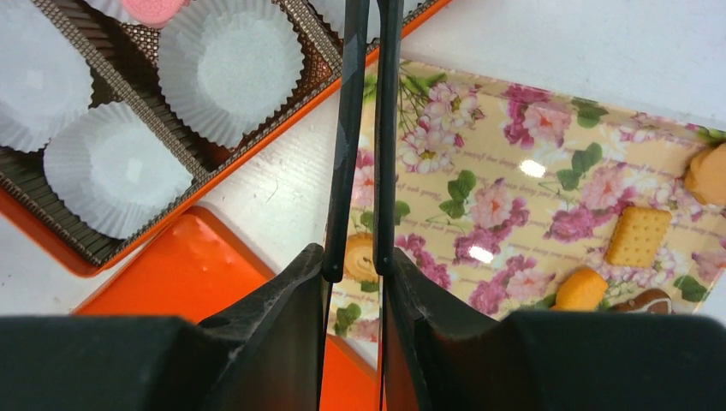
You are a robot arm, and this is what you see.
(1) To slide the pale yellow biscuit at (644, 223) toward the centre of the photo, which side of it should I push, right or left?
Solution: right
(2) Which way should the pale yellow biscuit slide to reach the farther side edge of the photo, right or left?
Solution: left
